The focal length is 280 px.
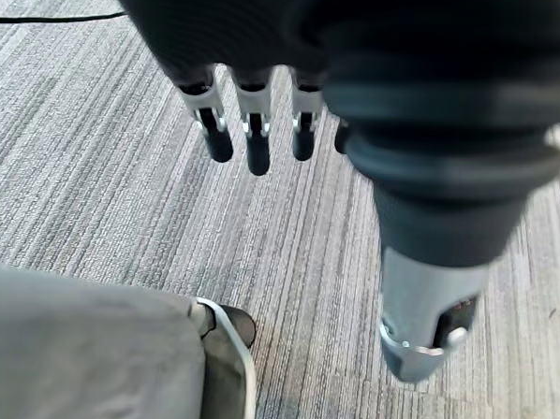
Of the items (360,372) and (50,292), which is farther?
(360,372)

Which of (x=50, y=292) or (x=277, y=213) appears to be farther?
(x=277, y=213)

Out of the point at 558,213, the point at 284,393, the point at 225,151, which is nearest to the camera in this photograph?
the point at 225,151

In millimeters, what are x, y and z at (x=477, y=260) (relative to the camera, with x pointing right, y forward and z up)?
(37, 52, -10)

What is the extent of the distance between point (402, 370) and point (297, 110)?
0.121 meters

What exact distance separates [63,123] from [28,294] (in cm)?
42.8

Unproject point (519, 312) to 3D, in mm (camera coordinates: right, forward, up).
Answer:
(450, 512, -194)

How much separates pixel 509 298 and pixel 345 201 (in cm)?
36.8

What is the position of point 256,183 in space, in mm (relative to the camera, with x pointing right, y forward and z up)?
(-39, 473, 43)

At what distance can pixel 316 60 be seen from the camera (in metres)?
0.066

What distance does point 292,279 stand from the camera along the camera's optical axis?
16.82 inches

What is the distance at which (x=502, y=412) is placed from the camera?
43.3 cm

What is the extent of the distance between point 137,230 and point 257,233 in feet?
0.561

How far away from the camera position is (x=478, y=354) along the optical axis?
45.8 centimetres

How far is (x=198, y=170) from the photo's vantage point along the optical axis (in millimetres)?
459

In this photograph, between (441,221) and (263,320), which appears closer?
(441,221)

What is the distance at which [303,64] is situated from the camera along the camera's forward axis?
0.228 feet

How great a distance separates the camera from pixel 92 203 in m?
0.403

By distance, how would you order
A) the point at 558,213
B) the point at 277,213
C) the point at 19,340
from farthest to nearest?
the point at 558,213
the point at 277,213
the point at 19,340

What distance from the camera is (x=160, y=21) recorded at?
70mm

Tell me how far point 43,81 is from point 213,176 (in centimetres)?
29.5

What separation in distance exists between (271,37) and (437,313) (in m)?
0.071

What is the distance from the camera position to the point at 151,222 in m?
0.412
